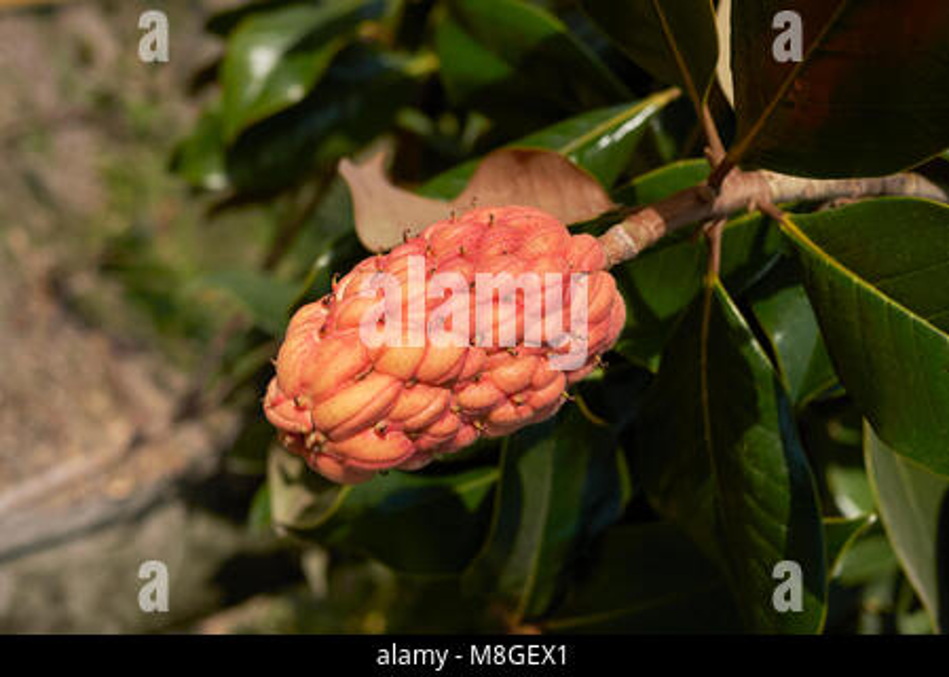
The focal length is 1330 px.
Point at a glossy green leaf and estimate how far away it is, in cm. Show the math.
Position in the image: (734, 462)
Endpoints: (692, 305), (789, 631)
Size in the image = √((789 − 692)² + (631 − 305)²) = 340 px
True size ≈ 10.8 cm
Depth = focal length × true size / size in the image = 1330 × 10.8 / 340 = 42.2 cm
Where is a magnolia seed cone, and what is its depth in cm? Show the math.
Position in the image: (430, 377)
Endpoints: (282, 432), (603, 263)
Size in the image = √((603 − 282)² + (432 − 263)²) = 363 px
True size ≈ 9.1 cm
Depth = focal length × true size / size in the image = 1330 × 9.1 / 363 = 33.3 cm
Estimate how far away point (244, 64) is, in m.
0.557
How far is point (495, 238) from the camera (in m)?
0.334
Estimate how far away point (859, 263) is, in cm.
37.9
